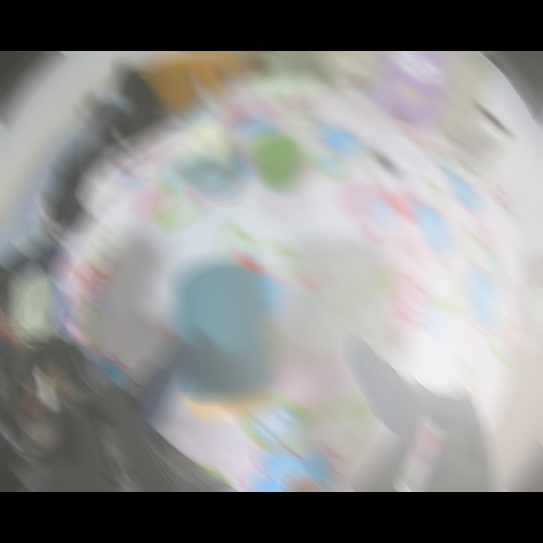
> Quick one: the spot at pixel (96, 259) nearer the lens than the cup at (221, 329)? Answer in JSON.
{"estimate": false}
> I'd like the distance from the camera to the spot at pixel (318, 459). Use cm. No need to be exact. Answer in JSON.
{"estimate_cm": 14}
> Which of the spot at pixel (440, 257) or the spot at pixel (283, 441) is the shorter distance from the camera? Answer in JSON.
{"estimate": "spot at pixel (283, 441)"}
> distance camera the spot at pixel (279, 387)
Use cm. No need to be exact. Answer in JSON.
{"estimate_cm": 16}
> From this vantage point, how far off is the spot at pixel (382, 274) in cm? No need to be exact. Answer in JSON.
{"estimate_cm": 18}
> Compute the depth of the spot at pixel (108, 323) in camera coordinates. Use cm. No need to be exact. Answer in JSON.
{"estimate_cm": 20}
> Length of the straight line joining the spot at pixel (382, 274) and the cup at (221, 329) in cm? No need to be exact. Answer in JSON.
{"estimate_cm": 15}
